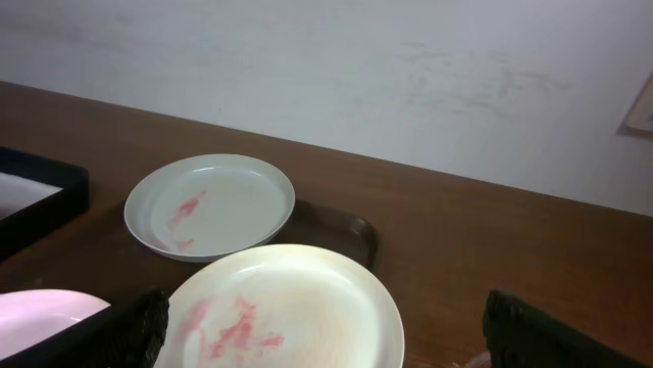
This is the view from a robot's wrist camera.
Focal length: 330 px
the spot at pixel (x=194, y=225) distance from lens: 37.7 cm
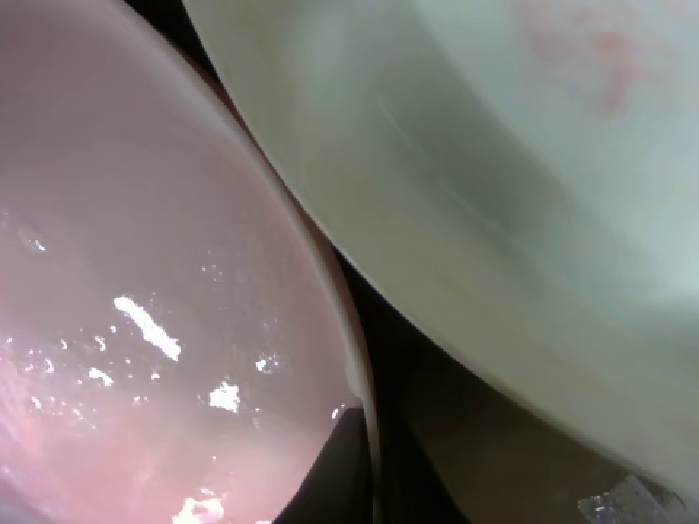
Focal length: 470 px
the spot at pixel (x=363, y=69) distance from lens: 8.0 cm
